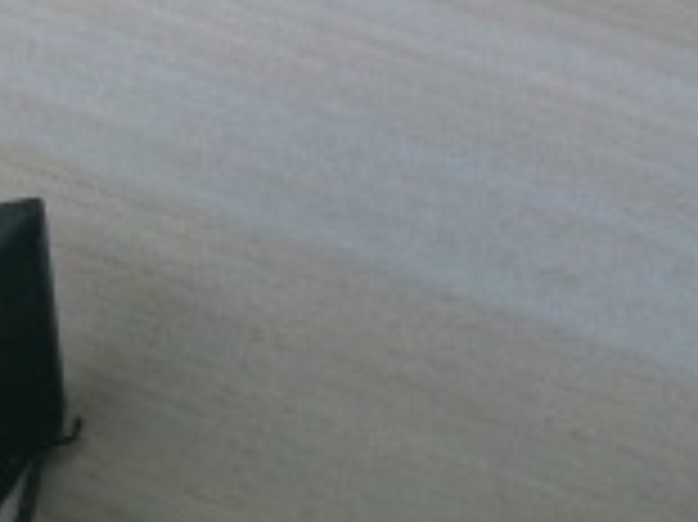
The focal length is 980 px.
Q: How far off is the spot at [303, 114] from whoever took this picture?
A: 11.4 centimetres
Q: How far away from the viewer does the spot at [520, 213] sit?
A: 10.8 centimetres
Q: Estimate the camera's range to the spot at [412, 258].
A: 10.7 centimetres
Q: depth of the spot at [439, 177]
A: 11.0 centimetres
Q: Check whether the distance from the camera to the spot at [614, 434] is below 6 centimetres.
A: no
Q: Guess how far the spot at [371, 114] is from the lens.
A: 11.4 centimetres
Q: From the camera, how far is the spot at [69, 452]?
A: 10.1 centimetres
